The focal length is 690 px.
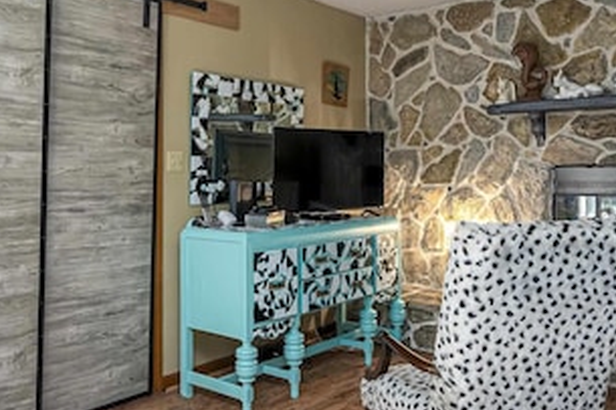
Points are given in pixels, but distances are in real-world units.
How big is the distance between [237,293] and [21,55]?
1.47 metres

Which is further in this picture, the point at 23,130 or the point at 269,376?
the point at 269,376

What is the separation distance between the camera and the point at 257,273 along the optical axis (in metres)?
3.43

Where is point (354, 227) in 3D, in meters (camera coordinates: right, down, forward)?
(0.27, 0.14, 4.10)

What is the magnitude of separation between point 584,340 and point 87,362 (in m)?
2.29

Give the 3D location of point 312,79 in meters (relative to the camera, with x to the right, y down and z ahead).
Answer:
(0.02, -0.83, 4.72)

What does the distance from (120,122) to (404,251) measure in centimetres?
247

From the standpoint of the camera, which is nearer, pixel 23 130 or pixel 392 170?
pixel 23 130

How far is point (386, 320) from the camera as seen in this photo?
4.76 meters

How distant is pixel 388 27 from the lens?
5180mm

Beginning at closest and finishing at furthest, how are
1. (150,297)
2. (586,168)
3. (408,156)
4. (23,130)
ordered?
1. (23,130)
2. (150,297)
3. (586,168)
4. (408,156)

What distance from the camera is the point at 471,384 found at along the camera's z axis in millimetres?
1959

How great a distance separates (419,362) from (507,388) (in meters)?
0.34

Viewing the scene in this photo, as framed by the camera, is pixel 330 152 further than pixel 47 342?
Yes

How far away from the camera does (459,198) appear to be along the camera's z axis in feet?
15.8

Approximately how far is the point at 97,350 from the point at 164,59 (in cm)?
154

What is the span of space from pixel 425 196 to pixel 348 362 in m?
1.36

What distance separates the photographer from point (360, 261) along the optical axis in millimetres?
4188

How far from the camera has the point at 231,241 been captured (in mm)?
3459

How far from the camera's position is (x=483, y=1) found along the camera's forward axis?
185 inches

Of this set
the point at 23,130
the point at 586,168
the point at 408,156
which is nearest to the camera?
the point at 23,130

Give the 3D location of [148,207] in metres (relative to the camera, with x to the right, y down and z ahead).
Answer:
(-0.83, 0.01, 3.55)

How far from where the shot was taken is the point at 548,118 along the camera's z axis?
14.6 ft
